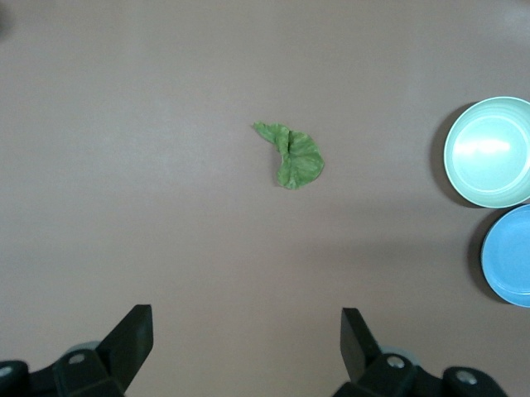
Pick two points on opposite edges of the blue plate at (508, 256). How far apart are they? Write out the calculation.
Actual size: about 16.1 cm
Edges: (505, 214), (505, 300)
Size in the image = 300 - 214 = 86 px
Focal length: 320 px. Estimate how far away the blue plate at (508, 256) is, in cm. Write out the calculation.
Distance = focal length * actual size / size in the image = 320 * 16.1 / 86 = 59.9 cm
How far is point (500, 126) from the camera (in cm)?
57.4
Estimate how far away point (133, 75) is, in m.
0.589
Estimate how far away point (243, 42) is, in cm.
58.1
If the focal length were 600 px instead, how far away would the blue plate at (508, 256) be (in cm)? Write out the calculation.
Distance = focal length * actual size / size in the image = 600 * 16.1 / 86 = 112.3 cm
